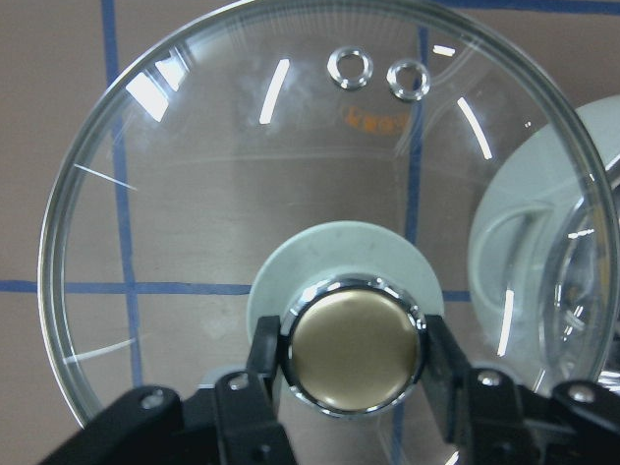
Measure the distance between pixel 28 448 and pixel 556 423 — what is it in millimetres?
493

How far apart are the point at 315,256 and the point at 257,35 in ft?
0.351

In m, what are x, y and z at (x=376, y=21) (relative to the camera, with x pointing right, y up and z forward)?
(0.027, 0.087, 0.188)

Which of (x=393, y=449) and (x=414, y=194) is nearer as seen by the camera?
(x=414, y=194)

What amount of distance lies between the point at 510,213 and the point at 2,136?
1.275 ft

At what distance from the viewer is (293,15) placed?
18.8 centimetres

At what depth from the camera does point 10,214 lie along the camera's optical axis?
391mm

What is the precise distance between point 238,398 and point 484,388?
5.6cm

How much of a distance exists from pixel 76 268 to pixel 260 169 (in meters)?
0.182

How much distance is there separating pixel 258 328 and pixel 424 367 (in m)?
0.051

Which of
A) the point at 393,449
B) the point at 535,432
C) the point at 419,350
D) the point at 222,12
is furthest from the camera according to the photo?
the point at 393,449

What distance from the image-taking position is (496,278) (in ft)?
0.808

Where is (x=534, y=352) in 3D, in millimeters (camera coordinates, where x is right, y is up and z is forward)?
(113, -61, 231)

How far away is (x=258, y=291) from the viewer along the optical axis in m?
0.159

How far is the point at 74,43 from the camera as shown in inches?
14.33

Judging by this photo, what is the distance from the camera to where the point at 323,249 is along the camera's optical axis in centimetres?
15.5

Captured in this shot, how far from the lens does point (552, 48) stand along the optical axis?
36.2cm

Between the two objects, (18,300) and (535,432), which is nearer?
(535,432)

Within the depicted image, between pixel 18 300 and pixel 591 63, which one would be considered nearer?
pixel 591 63

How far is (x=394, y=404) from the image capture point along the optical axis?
0.458ft

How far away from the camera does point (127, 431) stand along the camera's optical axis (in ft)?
0.306

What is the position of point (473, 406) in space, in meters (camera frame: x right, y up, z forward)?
(0.035, -0.038, 0.099)

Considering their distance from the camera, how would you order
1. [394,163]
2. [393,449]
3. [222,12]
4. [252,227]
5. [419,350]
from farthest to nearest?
1. [393,449]
2. [252,227]
3. [394,163]
4. [222,12]
5. [419,350]
